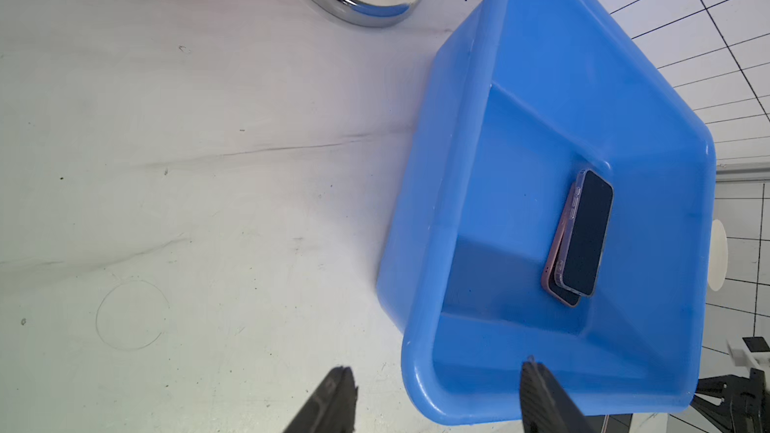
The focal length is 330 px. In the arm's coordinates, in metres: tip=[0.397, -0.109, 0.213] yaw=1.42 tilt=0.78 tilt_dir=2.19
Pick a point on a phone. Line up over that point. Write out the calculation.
Phone: pixel (591, 194)
Where the gripper would land: (277, 270)
Gap right in the image ~ 0.382 m
Gap up in the image ~ 0.058 m
Image right, in the arm's axes = (cos(yaw), sin(yaw)) = (cos(1.42), sin(1.42)) = (0.150, 0.989)
Image up, in the arm's axes = (-sin(yaw), cos(yaw)) = (-0.989, 0.150)
Move = gap right * image right + gap up * image up = 0.382 * (0.150, 0.989) + 0.058 * (-0.989, 0.150) = (0.000, 0.386) m
Target = tip + move = (0.397, -0.109) + (0.000, 0.386) = (0.397, 0.277) m
Length of the move = sqrt(0.000**2 + 0.386**2) = 0.386 m
Lined up to begin with (within 0.02 m)? 0.386 >= 0.02, so no
